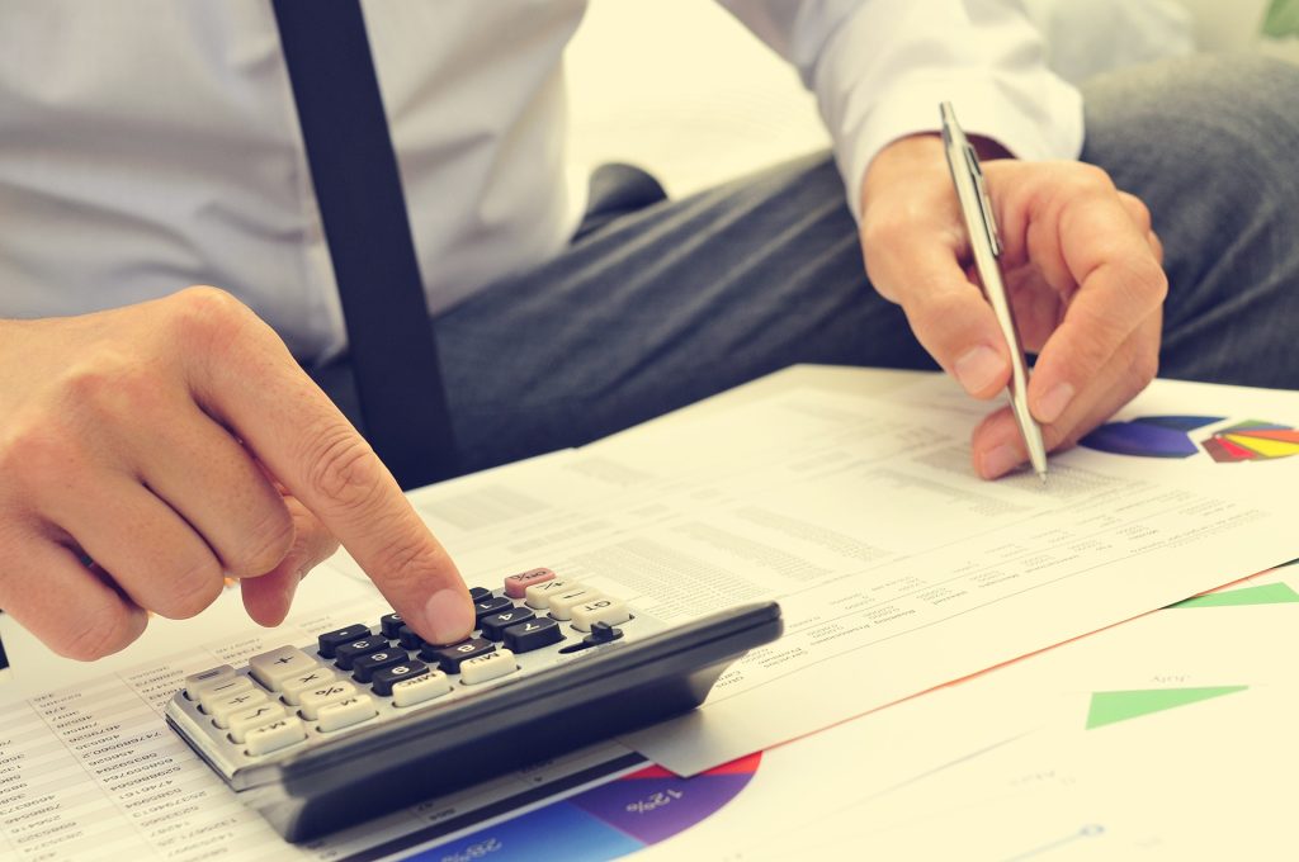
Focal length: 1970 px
Report the point-to-point distance between the silver pen at (991, 273) and the pen clip at (983, 202). Answer: 0.9in
Report the point-to-point distance between point (1245, 241) and the black calculator at (447, 699). Answer: 15.8in
Report the point-to-point distance between point (28, 22) and point (174, 339). Answer: 10.1in
the depth at point (1245, 241)? Answer: 28.7in
What distance separates the pen clip at (983, 202) from the camera? Answer: 24.6in
Distance of the black calculator at (447, 699) from the lens? Answer: 18.1in
Is the camera closer to the silver pen at (991, 273) than to point (277, 252)? True or false? Answer: True
Which is at less depth: point (28, 22) or point (174, 339)? Answer: Point (174, 339)
